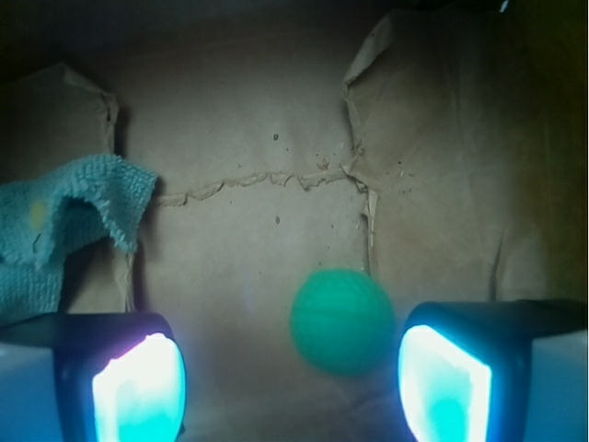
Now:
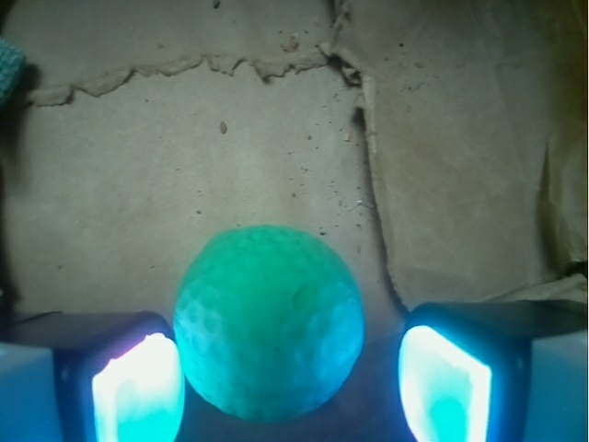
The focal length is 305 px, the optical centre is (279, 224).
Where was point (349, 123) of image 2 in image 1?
[359, 217]
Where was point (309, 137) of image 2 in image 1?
[332, 226]
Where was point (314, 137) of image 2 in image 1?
[335, 226]
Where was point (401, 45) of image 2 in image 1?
[399, 162]
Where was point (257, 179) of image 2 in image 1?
[297, 253]
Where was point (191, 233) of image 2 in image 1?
[256, 286]
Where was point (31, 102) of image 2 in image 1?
[161, 203]
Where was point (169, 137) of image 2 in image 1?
[244, 226]
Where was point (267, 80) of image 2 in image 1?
[306, 188]
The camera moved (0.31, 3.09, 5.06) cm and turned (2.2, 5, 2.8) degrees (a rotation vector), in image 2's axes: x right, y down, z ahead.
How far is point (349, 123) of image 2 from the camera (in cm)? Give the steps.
Same point in image 1: (359, 217)
Lens distortion: small
Corrected for the turn = (359, 217) rotated by (-2.2, -5, -2.8) degrees = (331, 226)
Parallax in y = 226 - 123 = 103 px
Pixels from centre = 226 - 224 = 2 px
Depth = (focal length * move down - pixels from centre * move ahead) / parallax = (305 * 3.09 - 2 * 5.06) / 103 = (942.45 - 10.12) / 103 = 932.33 / 103 = 9.1 cm
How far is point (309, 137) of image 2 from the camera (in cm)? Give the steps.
Same point in image 1: (332, 226)
Lens distortion: small
Corrected for the turn = (332, 226) rotated by (-2.2, -5, -2.8) degrees = (305, 236)
Parallax in y = 236 - 137 = 99 px
Pixels from centre = 236 - 224 = 12 px
Depth = (focal length * move down - pixels from centre * move ahead) / parallax = (305 * 3.09 - 12 * 5.06) / 99 = (942.45 - 60.72) / 99 = 881.73 / 99 = 8.9 cm
